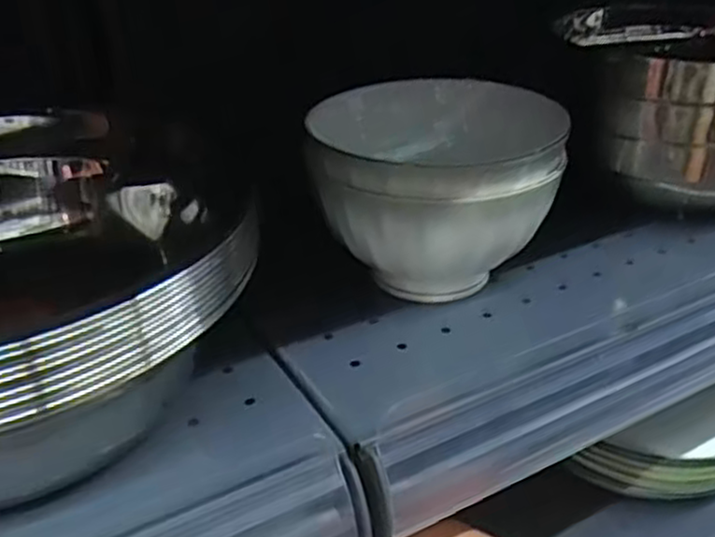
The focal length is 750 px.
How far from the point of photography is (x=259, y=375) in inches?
13.05

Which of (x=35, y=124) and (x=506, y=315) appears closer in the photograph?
(x=35, y=124)

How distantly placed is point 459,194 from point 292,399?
0.11 m

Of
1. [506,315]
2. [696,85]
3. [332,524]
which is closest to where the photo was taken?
[332,524]

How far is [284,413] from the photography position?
0.31 metres

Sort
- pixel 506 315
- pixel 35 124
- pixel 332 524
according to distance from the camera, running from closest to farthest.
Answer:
pixel 332 524
pixel 35 124
pixel 506 315

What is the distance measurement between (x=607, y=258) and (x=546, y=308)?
6.6cm

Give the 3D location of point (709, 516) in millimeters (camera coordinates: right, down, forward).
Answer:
(256, 180, 546)

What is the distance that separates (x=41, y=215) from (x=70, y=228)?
13mm

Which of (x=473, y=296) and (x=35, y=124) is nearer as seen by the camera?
(x=35, y=124)

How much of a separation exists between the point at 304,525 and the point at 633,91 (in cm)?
30.1

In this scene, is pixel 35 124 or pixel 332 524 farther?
pixel 35 124

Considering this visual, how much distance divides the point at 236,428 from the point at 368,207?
0.362ft

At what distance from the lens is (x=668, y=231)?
0.43 metres

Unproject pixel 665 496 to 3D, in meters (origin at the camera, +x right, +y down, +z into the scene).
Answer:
(0.214, 0.158, 0.521)

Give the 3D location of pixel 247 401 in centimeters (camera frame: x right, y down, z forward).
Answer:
(-4.6, 5.6, 31.7)

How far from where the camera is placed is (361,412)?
30.8cm

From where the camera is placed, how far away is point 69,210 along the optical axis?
33.8 cm

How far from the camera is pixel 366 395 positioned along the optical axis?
31.8 centimetres

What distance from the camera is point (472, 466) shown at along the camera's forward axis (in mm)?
333

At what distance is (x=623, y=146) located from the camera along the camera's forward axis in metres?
0.44

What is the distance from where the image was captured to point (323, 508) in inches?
11.46

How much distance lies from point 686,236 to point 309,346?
233 mm
